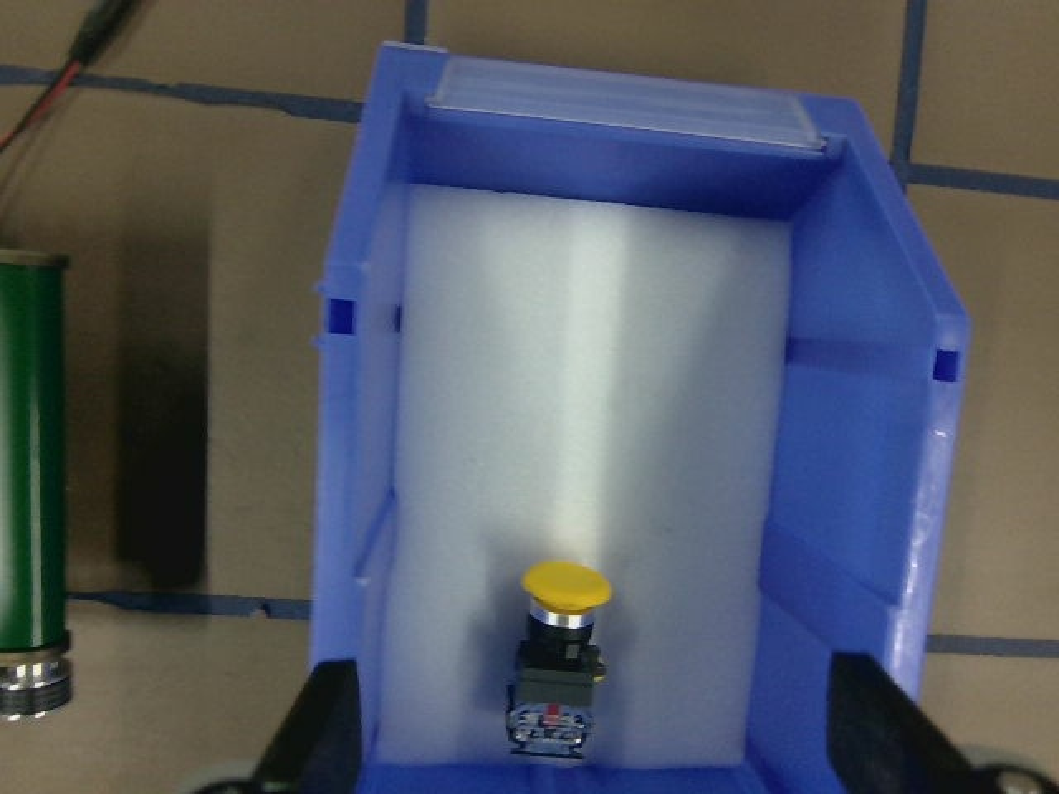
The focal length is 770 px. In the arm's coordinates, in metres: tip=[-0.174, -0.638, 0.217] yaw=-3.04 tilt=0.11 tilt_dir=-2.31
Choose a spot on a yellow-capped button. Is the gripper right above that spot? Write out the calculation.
Yellow-capped button: at (568, 588)
Where the gripper would land: (525, 510)
Offset right in the image ~ 0.016 m
Offset up in the image ~ -0.029 m
Image right, in the arm's axes = (cos(yaw), sin(yaw)) = (cos(-3.04), sin(-3.04)) = (-0.995, -0.101)
Image up, in the arm's axes = (-sin(yaw), cos(yaw)) = (0.101, -0.995)
Move = offset right * image right + offset up * image up = 0.016 * (-0.995, -0.101) + (-0.029) * (0.101, -0.995) = (-0.019, 0.027) m
New position = tip + move = (-0.174, -0.638) + (-0.019, 0.027) = (-0.193, -0.611) m
Length of the move = sqrt((-0.019)**2 + 0.027**2) = 0.033 m
Lined up (within 0.02 m)? 0.033 >= 0.02, so no
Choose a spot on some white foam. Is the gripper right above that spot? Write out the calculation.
White foam: at (593, 348)
Where the gripper would land: (525, 510)
Offset right in the image ~ 0.032 m
Offset up in the image ~ 0.073 m
Image right, in the arm's axes = (cos(yaw), sin(yaw)) = (cos(-3.04), sin(-3.04)) = (-0.995, -0.101)
Image up, in the arm's axes = (-sin(yaw), cos(yaw)) = (0.101, -0.995)
Move = offset right * image right + offset up * image up = 0.032 * (-0.995, -0.101) + 0.073 * (0.101, -0.995) = (-0.024, -0.076) m
New position = tip + move = (-0.174, -0.638) + (-0.024, -0.076) = (-0.198, -0.714) m
Length of the move = sqrt((-0.024)**2 + (-0.076)**2) = 0.080 m
Lined up (within 0.02 m)? 0.080 >= 0.02, so no
